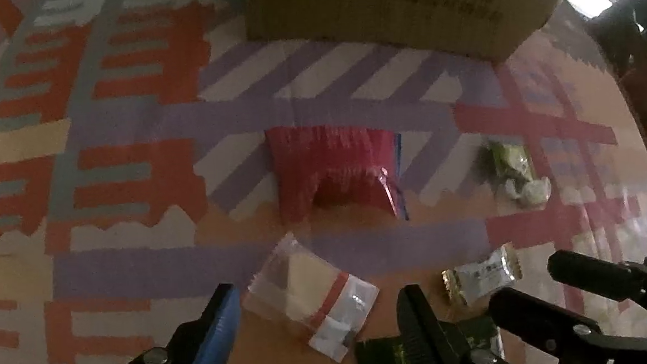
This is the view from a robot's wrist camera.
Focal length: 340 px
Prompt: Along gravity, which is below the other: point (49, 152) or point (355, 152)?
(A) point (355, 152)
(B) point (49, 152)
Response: (B)

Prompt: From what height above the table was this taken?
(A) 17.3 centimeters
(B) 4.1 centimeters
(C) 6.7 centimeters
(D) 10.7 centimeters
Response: (A)

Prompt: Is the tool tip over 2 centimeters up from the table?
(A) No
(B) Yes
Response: (B)

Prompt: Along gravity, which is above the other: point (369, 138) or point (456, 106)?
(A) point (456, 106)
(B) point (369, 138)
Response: (B)

